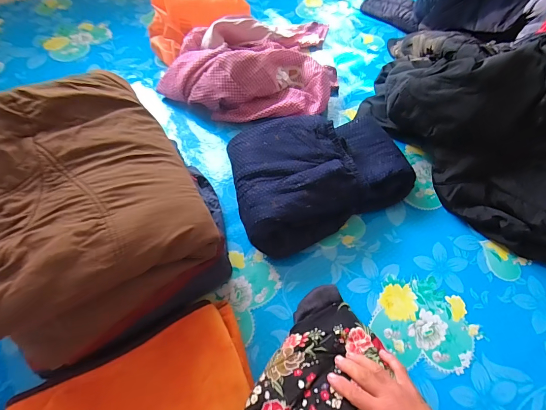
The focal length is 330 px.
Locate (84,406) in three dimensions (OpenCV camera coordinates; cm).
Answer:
(-26.0, 28.2, 49.3)

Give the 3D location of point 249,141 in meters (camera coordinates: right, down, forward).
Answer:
(-0.046, -0.135, 0.707)

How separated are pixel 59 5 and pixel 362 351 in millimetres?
1355

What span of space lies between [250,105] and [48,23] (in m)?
0.737

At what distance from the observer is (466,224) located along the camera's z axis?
0.653 metres

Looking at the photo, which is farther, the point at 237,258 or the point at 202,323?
the point at 237,258

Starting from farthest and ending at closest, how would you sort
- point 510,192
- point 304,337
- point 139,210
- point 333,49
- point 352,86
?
point 333,49 → point 352,86 → point 510,192 → point 304,337 → point 139,210

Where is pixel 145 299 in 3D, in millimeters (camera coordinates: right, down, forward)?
(-183, 138, 506)

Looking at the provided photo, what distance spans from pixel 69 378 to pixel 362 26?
118.9 centimetres

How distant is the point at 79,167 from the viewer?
0.470 meters

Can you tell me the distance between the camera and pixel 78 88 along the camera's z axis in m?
0.504

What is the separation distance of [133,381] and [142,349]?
44mm

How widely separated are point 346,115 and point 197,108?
0.387 metres

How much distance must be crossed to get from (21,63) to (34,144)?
72.5 cm

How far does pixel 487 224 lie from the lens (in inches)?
24.61

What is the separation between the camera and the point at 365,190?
0.647 m

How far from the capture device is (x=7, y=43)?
3.431ft

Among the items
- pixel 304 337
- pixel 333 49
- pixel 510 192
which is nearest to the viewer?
pixel 304 337

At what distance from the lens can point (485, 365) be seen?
1.690 ft

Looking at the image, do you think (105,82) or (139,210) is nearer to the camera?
(139,210)

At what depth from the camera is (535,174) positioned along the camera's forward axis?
0.589 meters

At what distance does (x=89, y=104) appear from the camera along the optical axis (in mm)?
508

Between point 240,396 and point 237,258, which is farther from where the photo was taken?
point 237,258
